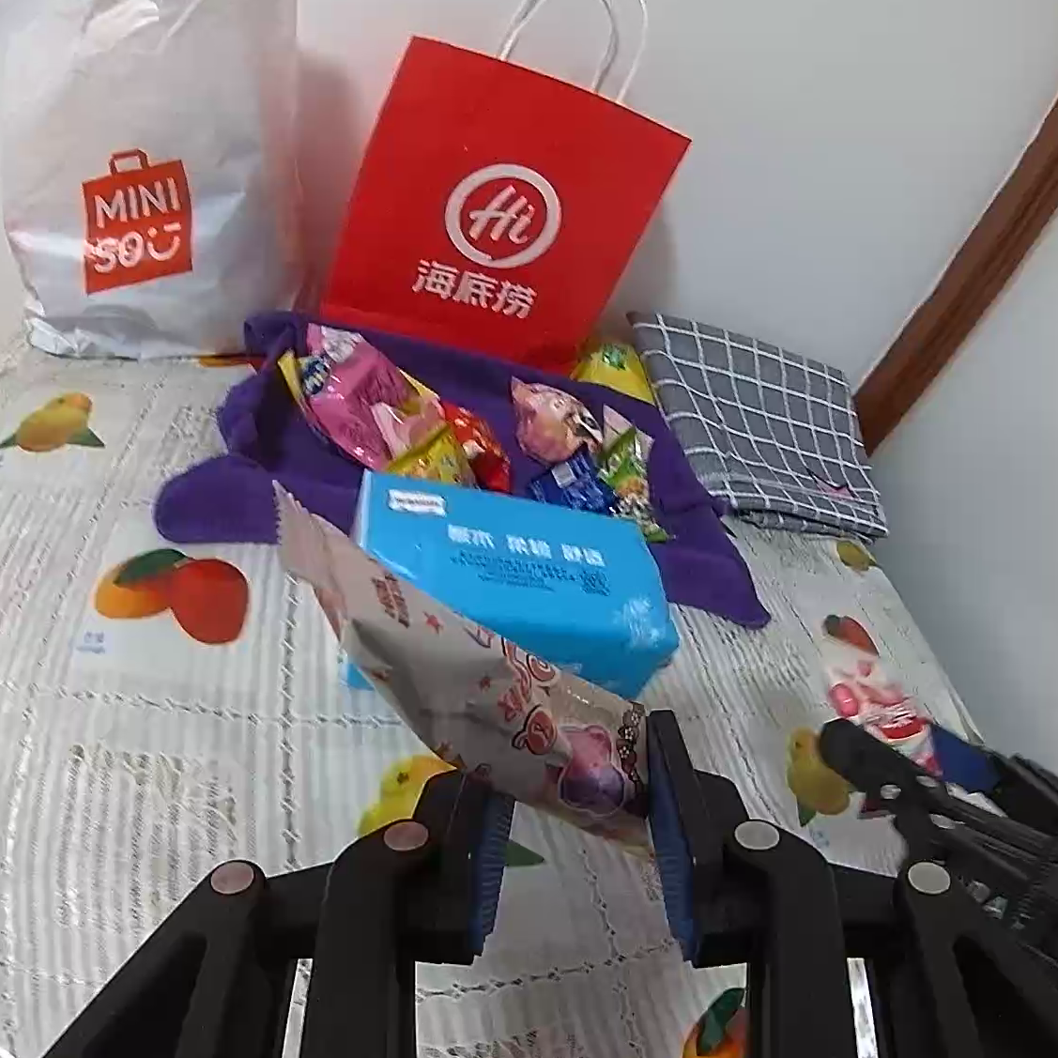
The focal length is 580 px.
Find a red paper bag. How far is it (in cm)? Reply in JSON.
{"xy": [495, 201], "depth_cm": 34.9}
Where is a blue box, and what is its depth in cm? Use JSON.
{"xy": [523, 576], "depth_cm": 25.4}
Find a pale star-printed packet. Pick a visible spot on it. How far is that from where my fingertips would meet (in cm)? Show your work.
Where the fingertips would meet: pixel (578, 730), depth ≈ 13.1 cm
Pale star-printed packet: pixel (485, 670), depth ≈ 9.0 cm
Ahead = object depth - fingertip depth = 9.0 - 13.1 = -4.1 cm
Right of the fingertips ≈ -1.4 cm
Down from the fingertips ≈ -2.1 cm
Total distance = √(ahead² + right² + down²) = √((-4.1)² + (-1.4)² + (-2.1)²) = 4.8 cm
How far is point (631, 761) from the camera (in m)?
0.109
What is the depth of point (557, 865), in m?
0.226
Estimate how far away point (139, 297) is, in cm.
27.7
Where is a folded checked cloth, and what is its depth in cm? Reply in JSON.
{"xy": [767, 417], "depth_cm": 59.3}
